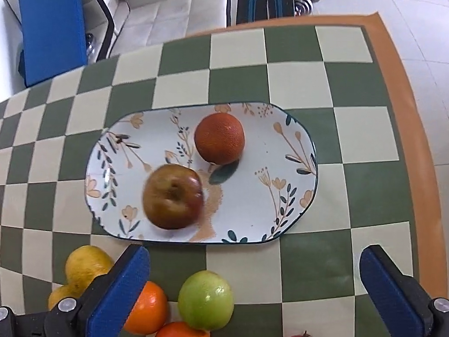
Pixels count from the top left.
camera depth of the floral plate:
284 millimeters
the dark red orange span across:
50 millimeters
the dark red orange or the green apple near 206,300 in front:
the green apple
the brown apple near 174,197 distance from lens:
243 millimeters
